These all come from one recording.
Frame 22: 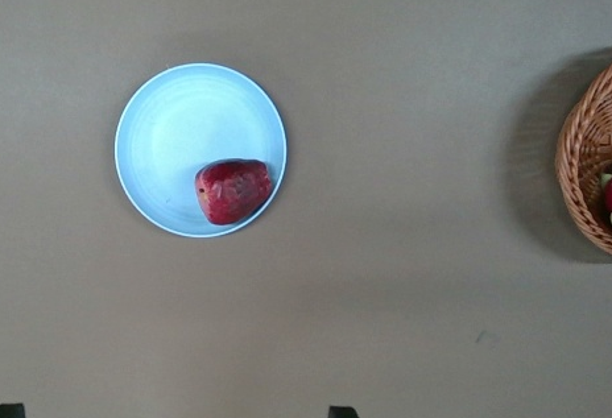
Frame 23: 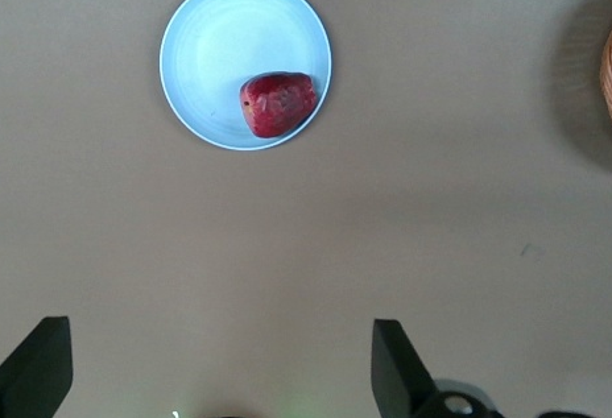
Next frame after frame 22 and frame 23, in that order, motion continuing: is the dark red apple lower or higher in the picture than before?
Higher.
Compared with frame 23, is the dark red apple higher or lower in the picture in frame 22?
Lower.
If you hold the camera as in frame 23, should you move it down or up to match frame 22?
Up.
